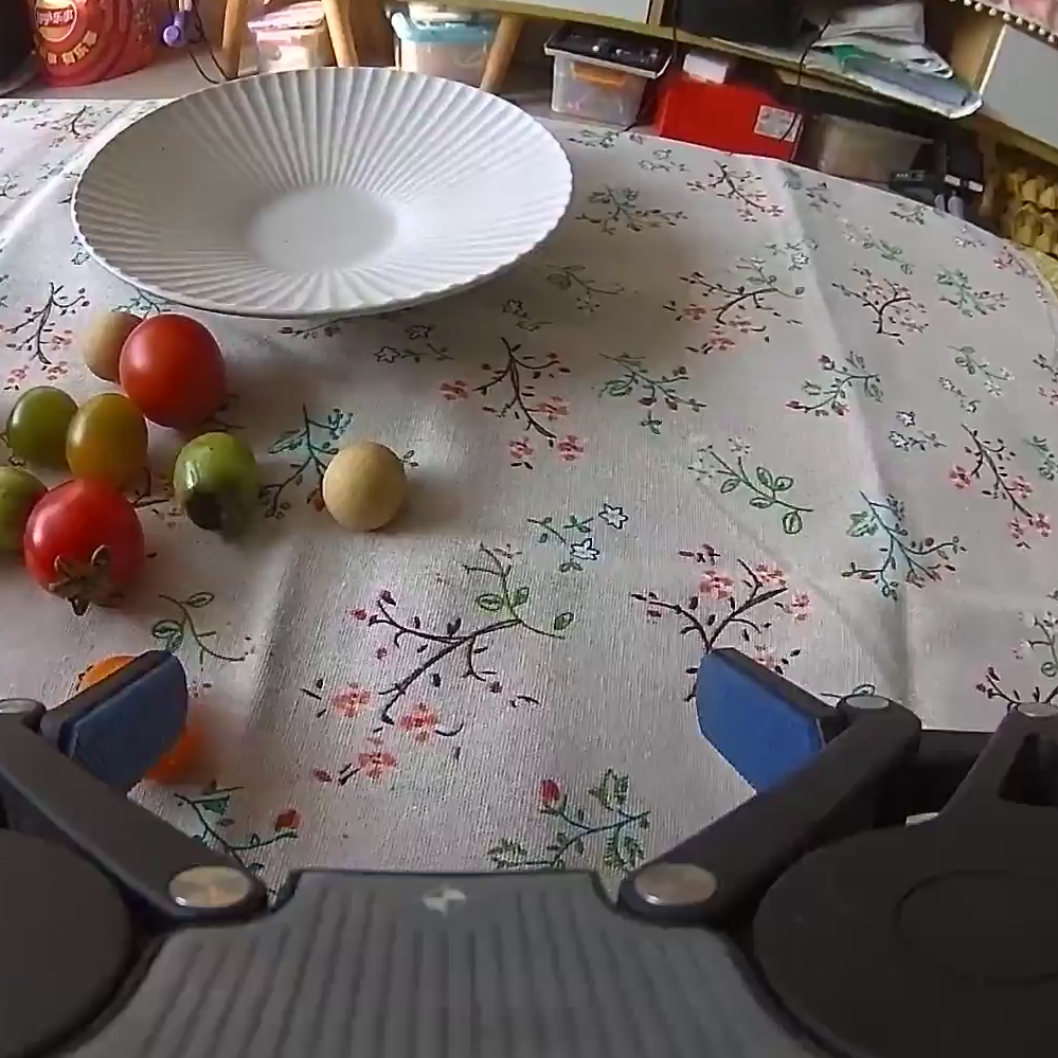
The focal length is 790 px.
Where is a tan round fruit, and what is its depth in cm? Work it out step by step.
Location: (368, 477)
Endpoints: (364, 441), (364, 530)
Size in the image = 530 - 441 = 89 px
Physical size ≈ 2.6 cm
Distance from the camera = focal length × physical size / size in the image = 790 × 2.6 / 89 = 23.1 cm
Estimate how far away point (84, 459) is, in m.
0.232
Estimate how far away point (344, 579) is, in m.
0.226
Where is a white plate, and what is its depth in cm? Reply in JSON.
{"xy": [308, 191], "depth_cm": 34.7}
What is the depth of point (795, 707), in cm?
9.8
